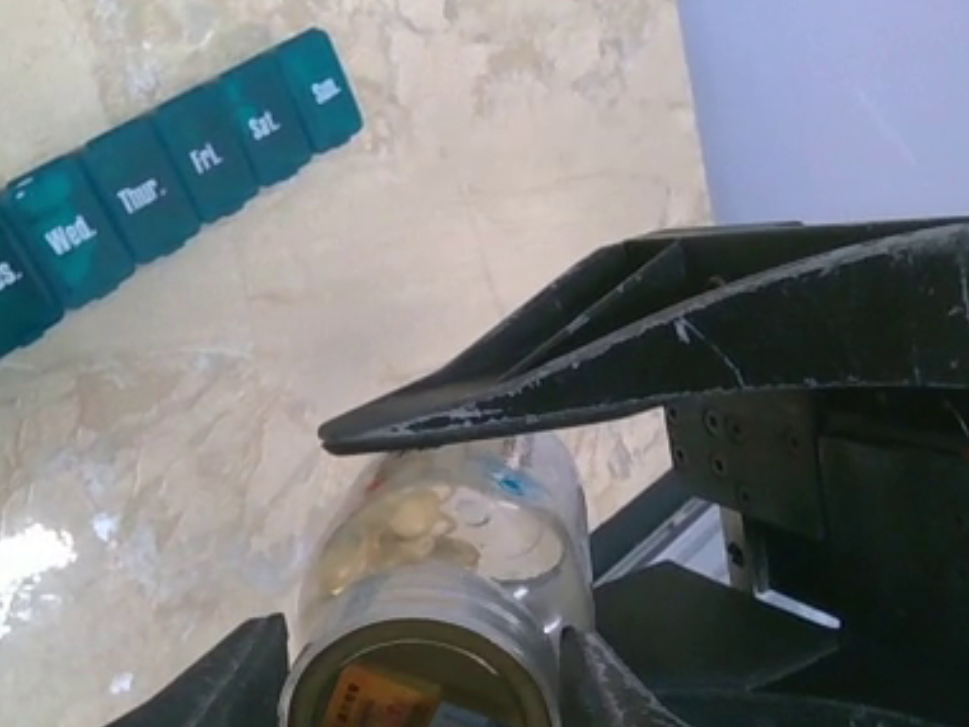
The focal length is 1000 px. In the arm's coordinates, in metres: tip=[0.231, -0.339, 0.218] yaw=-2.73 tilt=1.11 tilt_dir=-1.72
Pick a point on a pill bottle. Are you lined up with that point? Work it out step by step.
Pill bottle: pixel (446, 583)
Where the gripper would land if lowered straight down: (421, 641)
Gap right in the picture ≈ 0.000 m
Gap up in the picture ≈ 0.009 m
Picture right, in the arm's axes = (cos(yaw), sin(yaw)) = (cos(-2.73), sin(-2.73)) = (-0.916, -0.400)
Picture up, in the arm's axes = (-sin(yaw), cos(yaw)) = (0.400, -0.916)
Move = gap right · picture right + gap up · picture up = 0.000 · (-0.916, -0.400) + 0.009 · (0.400, -0.916) = (0.004, -0.008) m
New position = tip + move = (0.231, -0.339) + (0.004, -0.008) = (0.235, -0.347) m
Distance to move = √(0.004² + (-0.008)²) = 0.009 m
Lined up (within 0.02 m)? 0.009 < 0.02, so yes
